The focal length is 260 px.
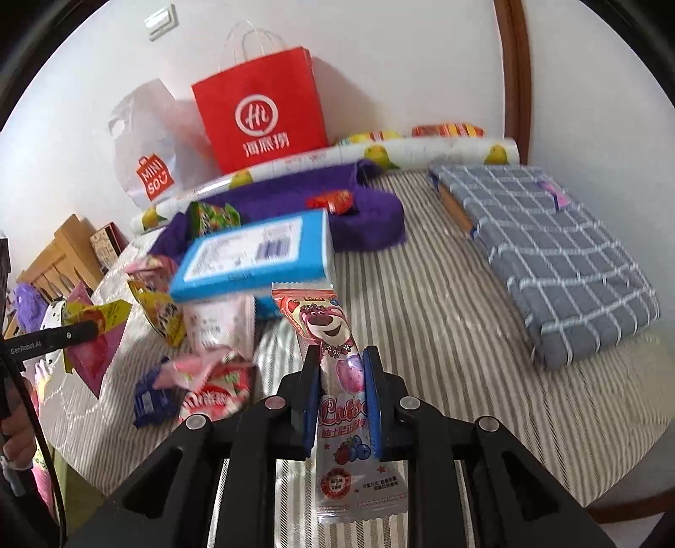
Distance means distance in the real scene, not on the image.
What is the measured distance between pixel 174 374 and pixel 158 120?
1.602 feet

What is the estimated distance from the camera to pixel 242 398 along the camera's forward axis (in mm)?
167

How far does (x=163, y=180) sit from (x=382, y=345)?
550 millimetres

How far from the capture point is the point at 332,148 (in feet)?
1.36

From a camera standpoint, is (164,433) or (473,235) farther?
(473,235)

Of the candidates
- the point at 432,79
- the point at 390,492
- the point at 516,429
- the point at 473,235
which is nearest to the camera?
the point at 390,492

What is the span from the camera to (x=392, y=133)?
480 millimetres

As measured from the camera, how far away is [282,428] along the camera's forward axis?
7.2 cm

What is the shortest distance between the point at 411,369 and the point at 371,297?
0.263 feet

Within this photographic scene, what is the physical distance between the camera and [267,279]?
0.661 feet

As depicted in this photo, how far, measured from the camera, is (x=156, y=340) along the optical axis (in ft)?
0.78

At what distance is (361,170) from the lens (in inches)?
15.05

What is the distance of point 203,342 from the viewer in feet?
0.65

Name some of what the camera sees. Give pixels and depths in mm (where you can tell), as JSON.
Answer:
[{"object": "chip bag", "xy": [93, 354]}, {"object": "long pink bear-print candy packet", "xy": [333, 337], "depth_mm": 118}, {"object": "bed", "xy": [443, 337], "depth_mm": 192}, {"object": "folded grey checked cloth", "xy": [544, 249], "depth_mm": 206}]

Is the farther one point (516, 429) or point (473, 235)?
point (473, 235)

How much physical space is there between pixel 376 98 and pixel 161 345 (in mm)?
603

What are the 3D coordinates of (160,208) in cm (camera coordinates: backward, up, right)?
(-44.3, 17.0, -39.4)

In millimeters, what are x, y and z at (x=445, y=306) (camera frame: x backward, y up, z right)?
(-214, -17, 90)
